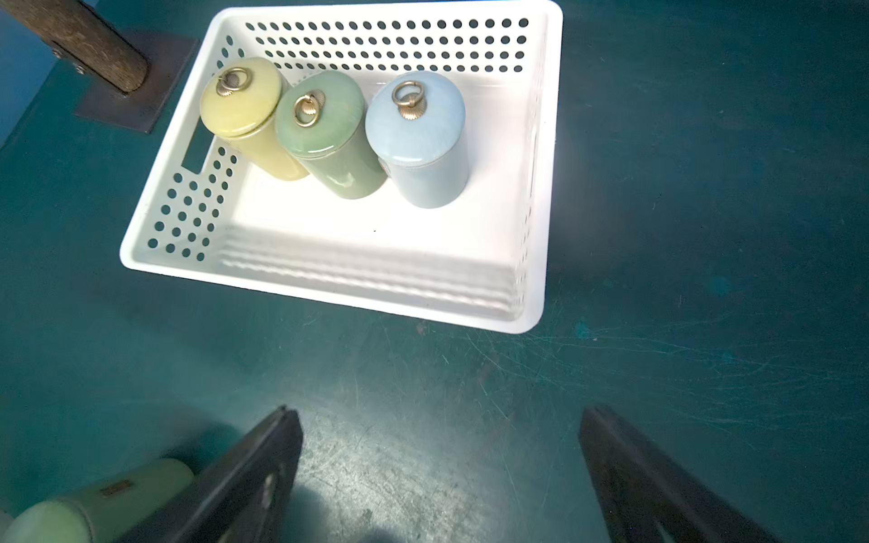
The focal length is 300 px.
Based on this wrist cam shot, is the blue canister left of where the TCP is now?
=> Yep
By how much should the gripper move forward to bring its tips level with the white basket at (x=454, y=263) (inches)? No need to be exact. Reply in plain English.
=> The axial distance from the jaws to the white basket is 8 inches.
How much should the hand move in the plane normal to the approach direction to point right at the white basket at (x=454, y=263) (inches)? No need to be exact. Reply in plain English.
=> The alignment correction needed for the white basket at (x=454, y=263) in gripper coordinates is 1 inch right and 2 inches down.
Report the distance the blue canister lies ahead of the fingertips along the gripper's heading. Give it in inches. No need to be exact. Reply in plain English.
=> The blue canister lies ahead of the gripper tips, along the gripper axis, by 7 inches.
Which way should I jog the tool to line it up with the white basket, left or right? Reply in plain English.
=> To center on the white basket, the arm must translate right.
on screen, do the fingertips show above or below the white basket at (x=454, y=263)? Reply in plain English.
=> In the photo, the fingertips are below the white basket at (x=454, y=263).
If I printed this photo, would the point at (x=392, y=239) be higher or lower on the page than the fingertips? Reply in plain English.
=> The point at (x=392, y=239) is higher in the photo.
